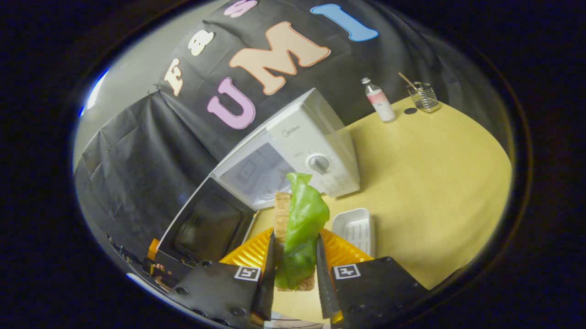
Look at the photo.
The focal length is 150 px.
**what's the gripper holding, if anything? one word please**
sandwich

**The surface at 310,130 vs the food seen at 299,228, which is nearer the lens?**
The food seen at 299,228

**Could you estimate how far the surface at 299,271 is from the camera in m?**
~0.087 meters

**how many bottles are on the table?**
there is one bottle on the table.

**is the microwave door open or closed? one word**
open

